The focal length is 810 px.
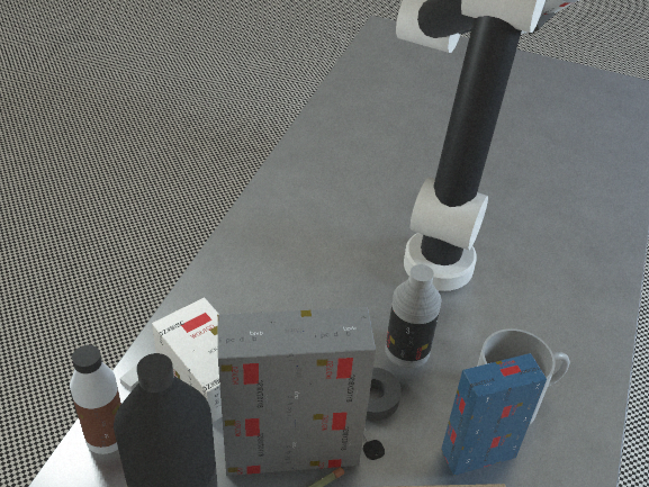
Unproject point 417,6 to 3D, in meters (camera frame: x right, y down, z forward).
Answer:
(0.146, -0.371, 1.260)

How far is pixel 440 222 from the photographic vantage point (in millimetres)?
1127

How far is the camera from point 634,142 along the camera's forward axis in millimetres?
1505

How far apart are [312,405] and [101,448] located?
27.5cm

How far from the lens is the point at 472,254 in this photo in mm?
1210

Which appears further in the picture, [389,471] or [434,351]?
[434,351]

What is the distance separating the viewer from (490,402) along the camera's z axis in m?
0.880

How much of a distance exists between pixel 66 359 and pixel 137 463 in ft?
3.905

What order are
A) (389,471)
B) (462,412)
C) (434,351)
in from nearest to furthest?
(462,412), (389,471), (434,351)

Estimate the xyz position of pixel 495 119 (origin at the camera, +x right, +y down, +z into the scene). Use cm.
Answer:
(22.7, -16.4, 106.4)

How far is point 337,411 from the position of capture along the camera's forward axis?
2.937 ft

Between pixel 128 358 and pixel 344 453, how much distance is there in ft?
1.073

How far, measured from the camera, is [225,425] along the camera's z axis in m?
0.891

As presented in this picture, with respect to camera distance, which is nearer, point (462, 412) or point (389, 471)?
point (462, 412)

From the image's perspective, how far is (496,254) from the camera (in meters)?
1.263

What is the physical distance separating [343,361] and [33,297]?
134.2 centimetres

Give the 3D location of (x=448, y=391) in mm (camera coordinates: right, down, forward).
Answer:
(165, 198, 1067)

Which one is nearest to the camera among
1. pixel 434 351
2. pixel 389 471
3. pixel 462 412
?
pixel 462 412

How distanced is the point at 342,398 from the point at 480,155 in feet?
1.317

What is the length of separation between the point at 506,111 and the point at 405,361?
0.675m

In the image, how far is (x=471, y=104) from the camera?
1044mm

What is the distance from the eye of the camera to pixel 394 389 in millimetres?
1042
